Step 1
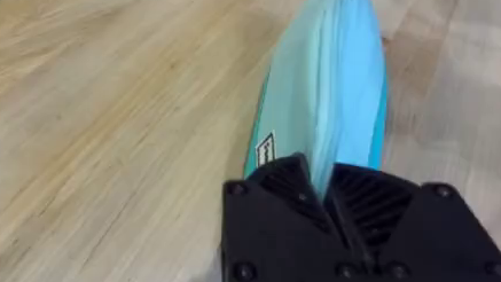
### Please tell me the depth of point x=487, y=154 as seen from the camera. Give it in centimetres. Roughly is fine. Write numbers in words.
thirty-three centimetres

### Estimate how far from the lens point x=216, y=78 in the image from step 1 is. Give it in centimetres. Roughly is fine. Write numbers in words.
thirty-three centimetres

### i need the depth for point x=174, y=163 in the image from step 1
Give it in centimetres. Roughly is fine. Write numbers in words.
twenty-eight centimetres

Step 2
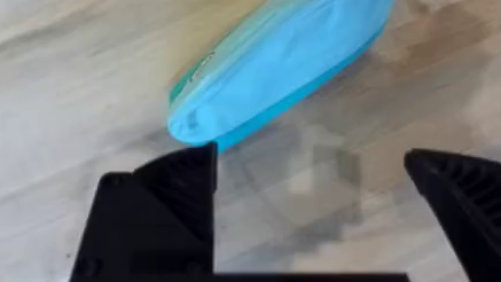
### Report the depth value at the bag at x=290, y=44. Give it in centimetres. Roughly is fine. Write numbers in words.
thirty-four centimetres

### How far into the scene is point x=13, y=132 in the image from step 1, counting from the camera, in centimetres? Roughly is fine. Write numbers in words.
twenty-seven centimetres

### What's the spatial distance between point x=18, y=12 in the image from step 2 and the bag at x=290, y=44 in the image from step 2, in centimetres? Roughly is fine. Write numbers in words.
twenty-seven centimetres

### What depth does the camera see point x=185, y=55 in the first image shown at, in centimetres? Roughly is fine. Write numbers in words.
thirty-four centimetres

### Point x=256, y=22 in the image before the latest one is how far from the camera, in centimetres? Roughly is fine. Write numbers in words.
thirty-nine centimetres

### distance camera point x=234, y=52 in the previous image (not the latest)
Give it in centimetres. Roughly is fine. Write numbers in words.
thirty-six centimetres

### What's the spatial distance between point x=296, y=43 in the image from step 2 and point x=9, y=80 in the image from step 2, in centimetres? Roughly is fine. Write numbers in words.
twenty-seven centimetres

